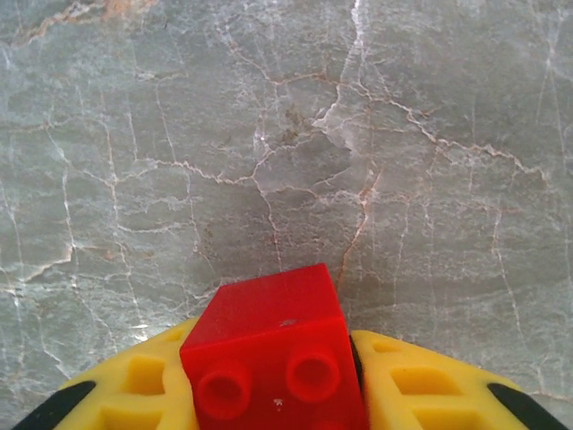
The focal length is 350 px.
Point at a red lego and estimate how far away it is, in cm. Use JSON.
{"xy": [267, 360], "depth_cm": 6.6}
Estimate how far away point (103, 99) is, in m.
0.098
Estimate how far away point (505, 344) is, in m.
0.103
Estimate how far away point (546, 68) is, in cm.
9.5
